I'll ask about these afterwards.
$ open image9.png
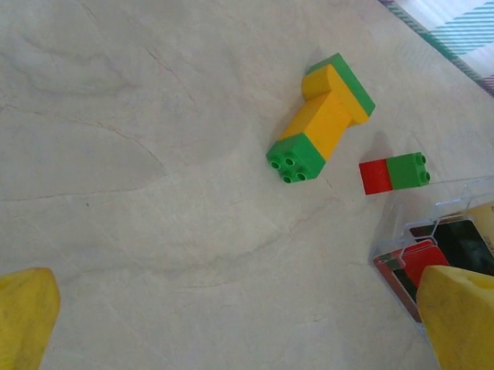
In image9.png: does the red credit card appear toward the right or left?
right
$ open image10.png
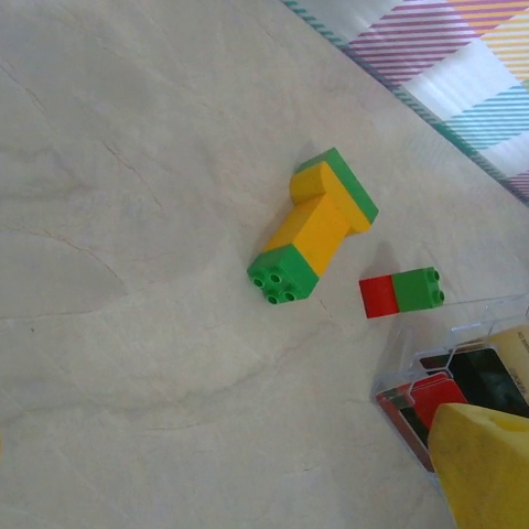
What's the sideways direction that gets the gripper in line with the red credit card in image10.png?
right
